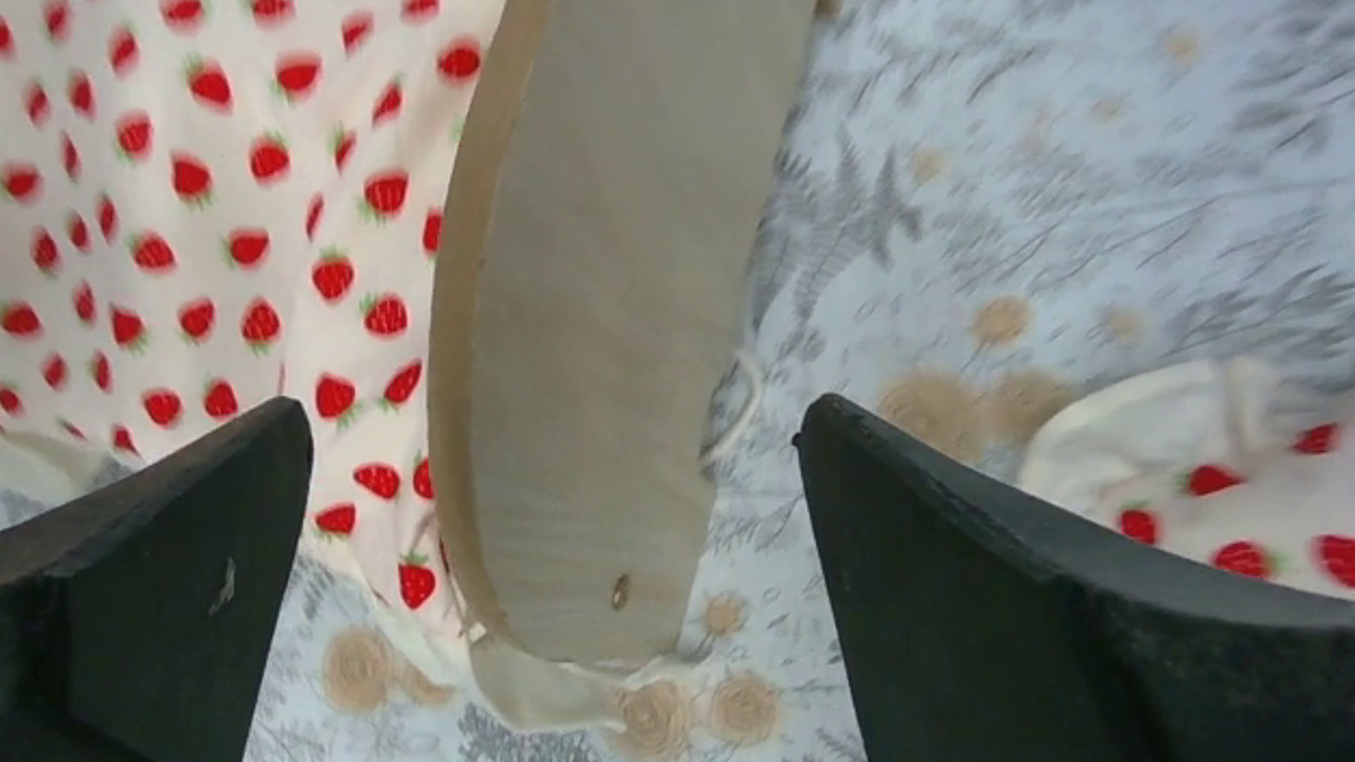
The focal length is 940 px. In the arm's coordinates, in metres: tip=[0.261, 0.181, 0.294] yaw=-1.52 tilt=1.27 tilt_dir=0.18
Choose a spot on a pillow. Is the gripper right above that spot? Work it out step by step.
Pillow: at (1299, 488)
Where the gripper would land: (814, 572)
Offset right in the image: about 0.163 m
Offset up in the image: about 0.016 m
Image right, in the arm's axes = (cos(yaw), sin(yaw)) = (cos(-1.52), sin(-1.52)) = (0.051, -0.999)
Image up, in the arm's axes = (-sin(yaw), cos(yaw)) = (0.999, 0.051)
Move = offset right * image right + offset up * image up = 0.163 * (0.051, -0.999) + 0.016 * (0.999, 0.051) = (0.024, -0.162) m
New position = tip + move = (0.261, 0.181) + (0.024, -0.162) = (0.285, 0.019) m
Distance to move = sqrt(0.024^2 + (-0.162)^2) = 0.164 m
Lined up (within 0.02 m)? 0.164 >= 0.02, so no
